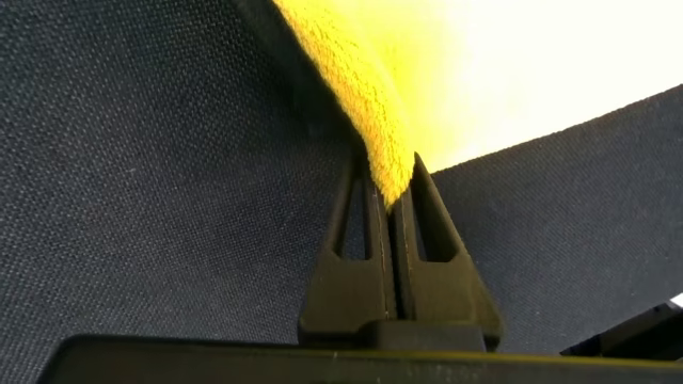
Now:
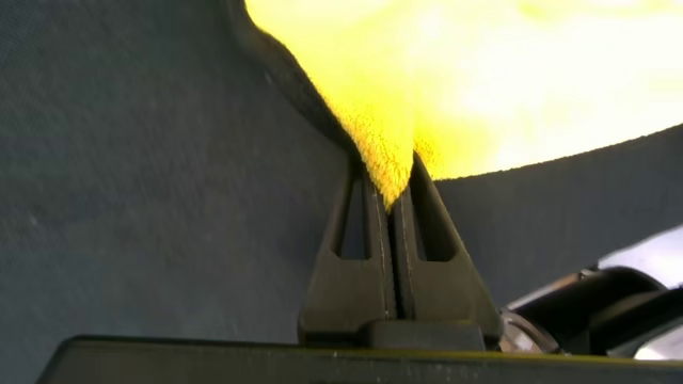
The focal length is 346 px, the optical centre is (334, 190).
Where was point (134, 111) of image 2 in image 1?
[102, 181]
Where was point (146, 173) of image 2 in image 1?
[125, 266]
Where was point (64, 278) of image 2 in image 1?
out of view
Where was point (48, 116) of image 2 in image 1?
out of view
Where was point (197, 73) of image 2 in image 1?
[203, 120]
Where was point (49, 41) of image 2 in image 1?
out of view
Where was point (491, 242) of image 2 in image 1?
[546, 301]
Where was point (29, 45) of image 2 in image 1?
out of view
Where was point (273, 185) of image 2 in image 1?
[307, 265]
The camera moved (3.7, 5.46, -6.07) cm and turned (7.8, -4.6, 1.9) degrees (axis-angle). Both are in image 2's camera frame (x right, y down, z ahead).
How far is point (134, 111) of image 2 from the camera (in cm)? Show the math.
Match in image 1: (102, 181)
Lens distortion: small
Corrected for the turn = (102, 181) rotated by (-7.8, 4.6, -1.9) degrees = (139, 235)
Disparity in y = 235 − 111 = 124 px
Pixels from centre = 235 − 190 = 45 px
Depth = (focal length × move down − pixels from centre × move ahead) / disparity = (346 × 5.46 − 45 × (-6.07)) / 124 = (1889.16 − (-273.15)) / 124 = 2162.31 / 124 = 17.4 cm
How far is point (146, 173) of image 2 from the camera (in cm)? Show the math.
Match in image 1: (125, 266)
Lens distortion: small
Corrected for the turn = (125, 266) rotated by (-7.8, 4.6, -1.9) degrees = (157, 319)
Disparity in y = 319 − 173 = 146 px
Pixels from centre = 319 − 190 = 129 px
Depth = (focal length × move down − pixels from centre × move ahead) / disparity = (346 × 5.46 − 129 × (-6.07)) / 146 = (1889.16 − (-783.03)) / 146 = 2672.19 / 146 = 18.3 cm
